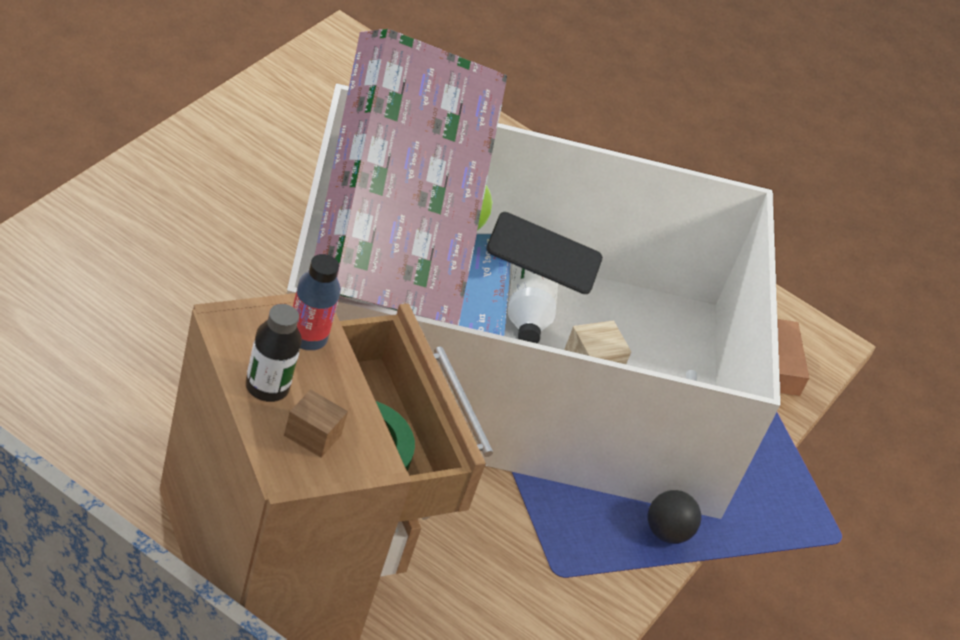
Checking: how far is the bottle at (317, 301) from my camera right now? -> 6.5 feet.
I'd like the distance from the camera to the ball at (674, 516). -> 7.6 feet.
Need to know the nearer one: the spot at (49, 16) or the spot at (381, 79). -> The spot at (381, 79).
